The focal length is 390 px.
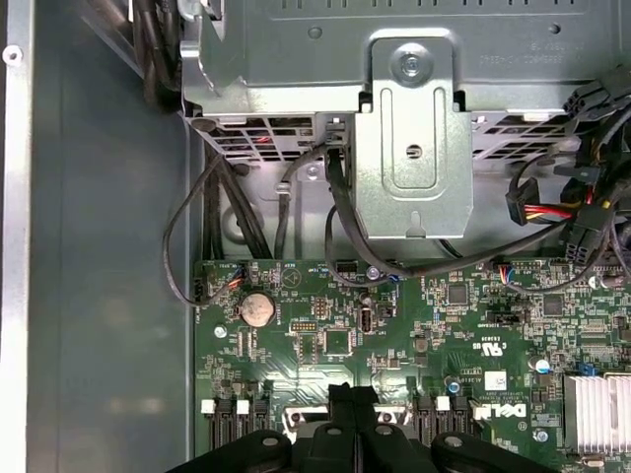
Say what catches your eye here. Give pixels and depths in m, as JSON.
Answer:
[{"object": "metal drive cage", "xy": [414, 129], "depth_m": 0.160}]

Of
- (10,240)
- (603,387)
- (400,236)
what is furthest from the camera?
(603,387)

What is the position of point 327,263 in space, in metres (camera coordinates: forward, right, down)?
(0.236, 0.007, 0.013)

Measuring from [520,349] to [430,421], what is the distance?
0.230ft

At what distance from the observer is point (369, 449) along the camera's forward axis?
0.102 metres

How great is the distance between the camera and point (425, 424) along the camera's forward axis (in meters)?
0.234

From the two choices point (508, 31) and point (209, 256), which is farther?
point (209, 256)

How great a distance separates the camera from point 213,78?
0.114 meters

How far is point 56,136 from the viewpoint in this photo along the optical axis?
11.5 centimetres

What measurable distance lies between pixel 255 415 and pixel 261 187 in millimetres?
143

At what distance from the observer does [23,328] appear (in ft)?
0.311

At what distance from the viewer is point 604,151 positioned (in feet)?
0.540

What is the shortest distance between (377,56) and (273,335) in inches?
6.48

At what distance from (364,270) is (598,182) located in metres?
0.126

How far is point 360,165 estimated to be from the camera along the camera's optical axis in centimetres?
16.1

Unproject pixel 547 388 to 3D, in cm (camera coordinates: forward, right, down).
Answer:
(23.5, 14.2, 9.0)

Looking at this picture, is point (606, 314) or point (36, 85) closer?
point (36, 85)

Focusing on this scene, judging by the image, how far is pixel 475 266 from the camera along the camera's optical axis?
0.785 ft
